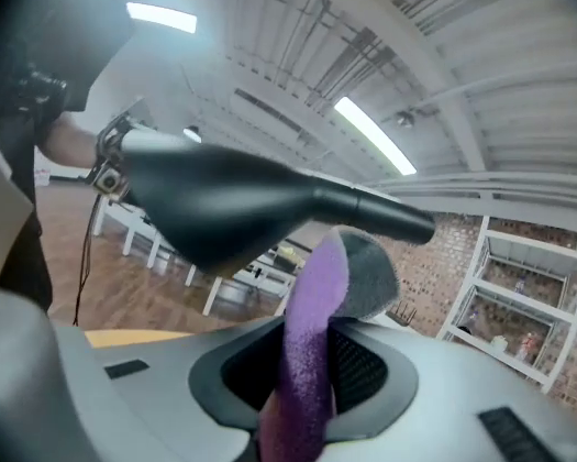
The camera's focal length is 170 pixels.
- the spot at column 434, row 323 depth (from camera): 1.32 m
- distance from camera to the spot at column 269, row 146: 3.89 m
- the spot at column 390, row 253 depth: 2.35 m
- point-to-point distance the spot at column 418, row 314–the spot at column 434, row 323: 0.25 m
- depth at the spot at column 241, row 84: 2.03 m
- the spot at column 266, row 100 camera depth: 2.19 m
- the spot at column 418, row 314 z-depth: 1.56 m
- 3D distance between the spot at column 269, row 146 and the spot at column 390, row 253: 3.60 m
